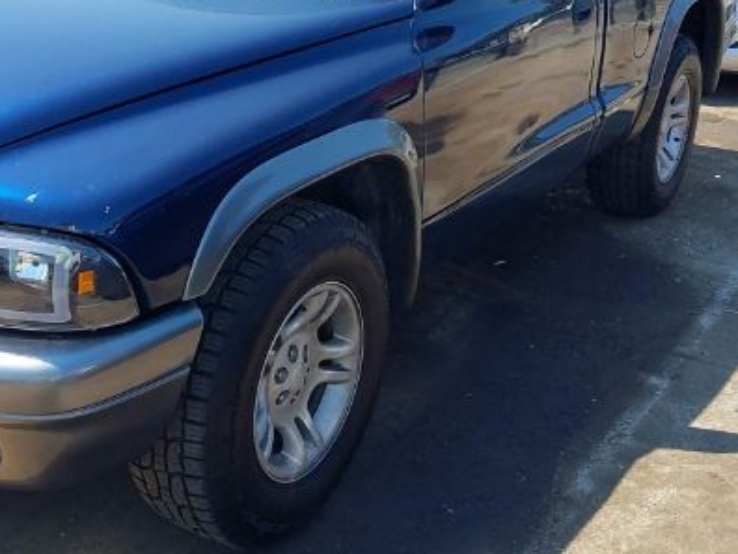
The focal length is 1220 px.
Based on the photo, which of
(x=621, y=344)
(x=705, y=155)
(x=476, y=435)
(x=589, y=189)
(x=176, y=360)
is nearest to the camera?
(x=176, y=360)

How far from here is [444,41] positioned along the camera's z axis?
3.46m

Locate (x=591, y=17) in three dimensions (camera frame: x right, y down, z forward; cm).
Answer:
(81, -94, 444)

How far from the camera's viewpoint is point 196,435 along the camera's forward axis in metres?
2.73

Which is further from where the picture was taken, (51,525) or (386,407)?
(386,407)

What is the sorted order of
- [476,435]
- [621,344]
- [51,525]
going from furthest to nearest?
1. [621,344]
2. [476,435]
3. [51,525]

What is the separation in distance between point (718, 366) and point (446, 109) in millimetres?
1613

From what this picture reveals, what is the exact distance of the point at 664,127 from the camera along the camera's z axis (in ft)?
18.8

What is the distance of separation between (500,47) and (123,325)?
1.77 meters

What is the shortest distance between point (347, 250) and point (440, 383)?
126 cm

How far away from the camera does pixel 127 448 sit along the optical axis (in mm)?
2564

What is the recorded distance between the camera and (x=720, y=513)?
3608 millimetres

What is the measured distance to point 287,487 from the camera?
3115 mm

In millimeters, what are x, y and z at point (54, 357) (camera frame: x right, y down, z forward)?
(-614, 157, 2370)

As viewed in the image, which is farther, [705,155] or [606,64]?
[705,155]

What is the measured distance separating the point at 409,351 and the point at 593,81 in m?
1.23

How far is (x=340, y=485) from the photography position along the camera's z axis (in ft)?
11.5

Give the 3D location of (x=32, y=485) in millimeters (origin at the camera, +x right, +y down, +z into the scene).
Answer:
(-698, 433, 2532)

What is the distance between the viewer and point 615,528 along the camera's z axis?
347 centimetres

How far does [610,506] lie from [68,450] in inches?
67.8

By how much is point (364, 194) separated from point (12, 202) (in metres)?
1.20

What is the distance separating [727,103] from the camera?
8.26 m

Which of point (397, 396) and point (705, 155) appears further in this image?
point (705, 155)
